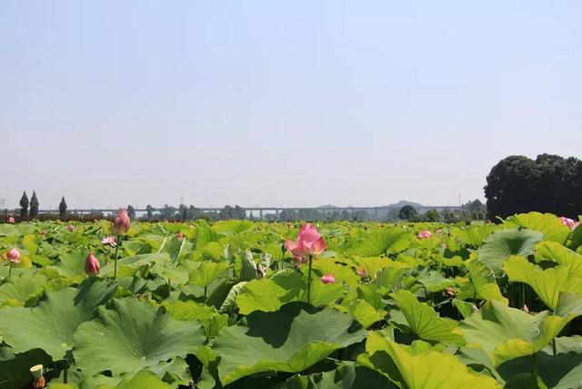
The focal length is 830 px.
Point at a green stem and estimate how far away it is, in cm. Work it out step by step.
Position in the image: (309, 280)
Edge pixels: (308, 303), (310, 255)
Size in the image = sqrt((310 - 308)^2 + (303 - 255)^2) = 48 px
Physical size: about 21.6 cm
Distance = focal length * physical size / size in the image = 830 * 21.6 / 48 = 373.5 cm
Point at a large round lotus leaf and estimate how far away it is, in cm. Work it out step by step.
Position in the image: (283, 341)
Edge pixels: (219, 355), (363, 330)
Size in the image = sqrt((363 - 219)^2 + (355 - 330)^2) = 146 px
Physical size: about 58.4 cm
Distance = focal length * physical size / size in the image = 830 * 58.4 / 146 = 332.0 cm
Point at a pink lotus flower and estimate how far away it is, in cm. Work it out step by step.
Position in the image: (306, 242)
Edge pixels: (287, 249), (323, 238)
Size in the image = sqrt((323 - 287)^2 + (249 - 238)^2) = 38 px
Physical size: about 17.9 cm
Distance = focal length * physical size / size in the image = 830 * 17.9 / 38 = 391.0 cm
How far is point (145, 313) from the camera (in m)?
3.546
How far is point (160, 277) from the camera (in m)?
4.840
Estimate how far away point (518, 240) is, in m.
5.133
